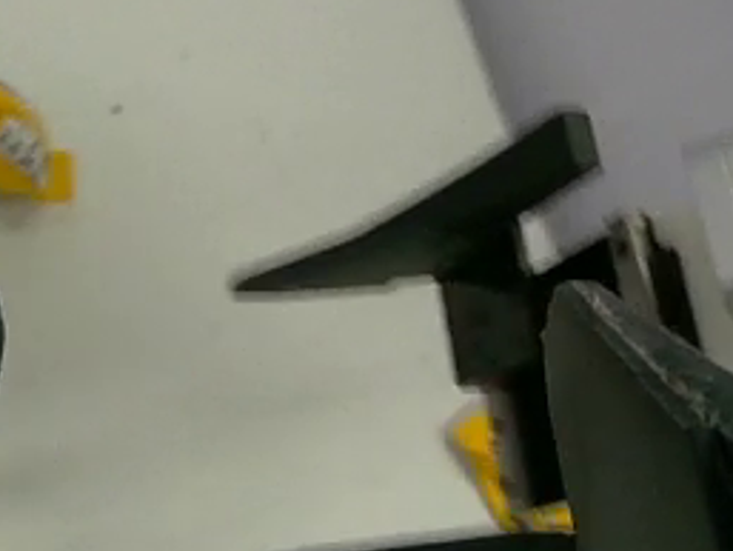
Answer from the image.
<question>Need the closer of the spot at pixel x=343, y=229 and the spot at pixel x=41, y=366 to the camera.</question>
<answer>the spot at pixel x=41, y=366</answer>
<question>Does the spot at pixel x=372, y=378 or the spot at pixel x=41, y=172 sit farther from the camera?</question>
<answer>the spot at pixel x=372, y=378</answer>
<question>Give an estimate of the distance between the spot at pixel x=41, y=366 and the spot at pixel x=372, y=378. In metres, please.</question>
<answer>0.234 m</answer>
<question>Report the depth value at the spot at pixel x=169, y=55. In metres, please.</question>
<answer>0.691 m</answer>
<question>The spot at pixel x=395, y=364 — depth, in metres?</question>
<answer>0.742 m</answer>
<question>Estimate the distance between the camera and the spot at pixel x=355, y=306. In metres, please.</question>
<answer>0.734 m</answer>
